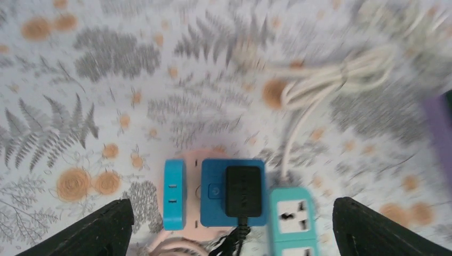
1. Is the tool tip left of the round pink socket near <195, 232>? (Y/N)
N
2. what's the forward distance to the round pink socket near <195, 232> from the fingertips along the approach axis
I'd say 10.5 centimetres.
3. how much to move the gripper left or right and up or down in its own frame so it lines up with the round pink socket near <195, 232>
You'd move 3.7 centimetres to the left and 13.6 centimetres down.
